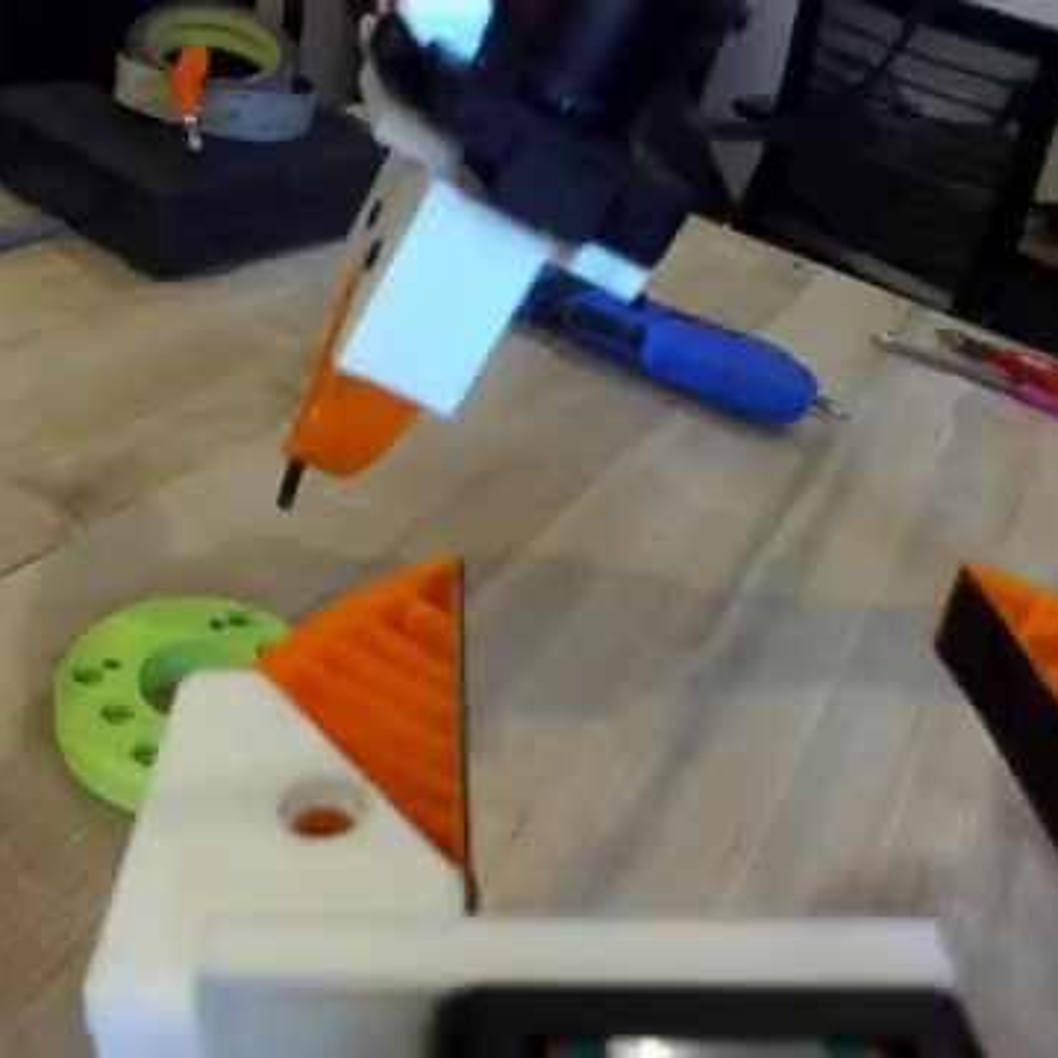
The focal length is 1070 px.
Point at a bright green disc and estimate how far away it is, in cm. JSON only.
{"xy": [174, 636], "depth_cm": 36.7}
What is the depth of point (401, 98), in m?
0.230
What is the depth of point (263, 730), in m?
0.164
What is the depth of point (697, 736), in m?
0.413
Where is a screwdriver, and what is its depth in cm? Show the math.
Position in the image: (709, 362)
Edge pixels: (673, 389), (700, 321)
Apparent span = √((700 - 673)² + (389 - 321)²) = 73 px
Real span ≈ 4.2 cm
Distance from the camera = focal length × real span / apparent span = 1070 × 4.2 / 73 = 61.6 cm
